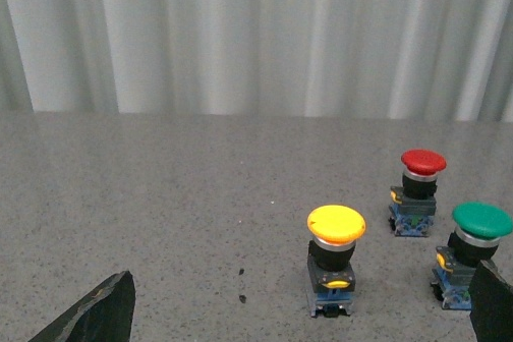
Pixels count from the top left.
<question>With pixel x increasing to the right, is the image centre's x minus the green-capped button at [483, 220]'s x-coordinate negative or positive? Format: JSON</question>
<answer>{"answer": "negative"}</answer>
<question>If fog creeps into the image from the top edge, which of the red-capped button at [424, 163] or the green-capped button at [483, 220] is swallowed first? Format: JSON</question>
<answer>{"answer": "the red-capped button"}</answer>
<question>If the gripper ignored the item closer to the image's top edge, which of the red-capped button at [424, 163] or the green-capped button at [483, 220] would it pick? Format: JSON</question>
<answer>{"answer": "the green-capped button"}</answer>
